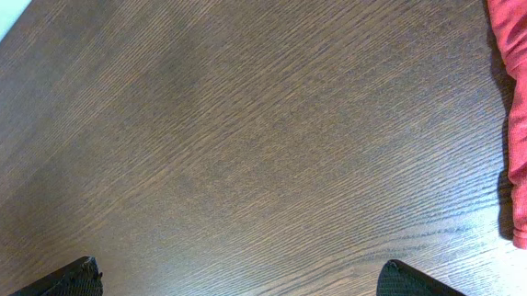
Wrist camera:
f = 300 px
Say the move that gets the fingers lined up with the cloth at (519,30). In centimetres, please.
18.6 cm right and 7.0 cm up.
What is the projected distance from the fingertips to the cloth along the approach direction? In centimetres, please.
14.7 cm.
